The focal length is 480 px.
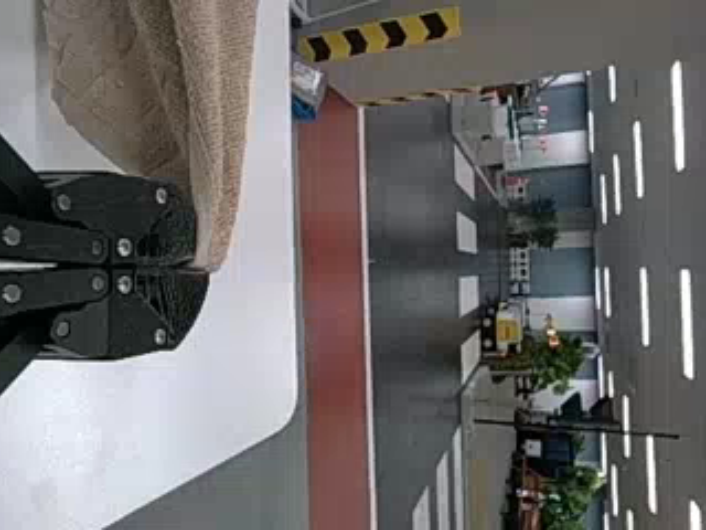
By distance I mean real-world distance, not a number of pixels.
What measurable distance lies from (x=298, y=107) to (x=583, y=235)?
38.912 ft

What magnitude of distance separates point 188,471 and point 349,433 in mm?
2606

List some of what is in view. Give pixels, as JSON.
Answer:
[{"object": "towel", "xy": [215, 120]}]

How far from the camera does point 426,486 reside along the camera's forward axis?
4523 millimetres

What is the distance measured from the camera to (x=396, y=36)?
216.8 cm

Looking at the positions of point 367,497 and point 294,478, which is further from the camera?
point 367,497

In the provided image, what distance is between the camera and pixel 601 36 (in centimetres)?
215.6

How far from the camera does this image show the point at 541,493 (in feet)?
36.02

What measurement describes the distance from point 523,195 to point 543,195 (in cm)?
51.7

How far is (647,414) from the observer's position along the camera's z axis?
7.73 m

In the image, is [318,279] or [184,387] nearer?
[184,387]

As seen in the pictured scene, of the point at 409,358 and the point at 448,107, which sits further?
the point at 448,107

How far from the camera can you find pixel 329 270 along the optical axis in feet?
8.91

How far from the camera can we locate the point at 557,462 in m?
12.23

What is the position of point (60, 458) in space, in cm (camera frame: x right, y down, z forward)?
(-19.7, 13.1, 32.8)

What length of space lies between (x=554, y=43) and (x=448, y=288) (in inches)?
153.19

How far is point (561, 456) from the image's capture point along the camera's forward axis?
1219.3 centimetres

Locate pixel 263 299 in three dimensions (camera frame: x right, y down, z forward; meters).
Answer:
(-0.101, 0.039, 0.549)
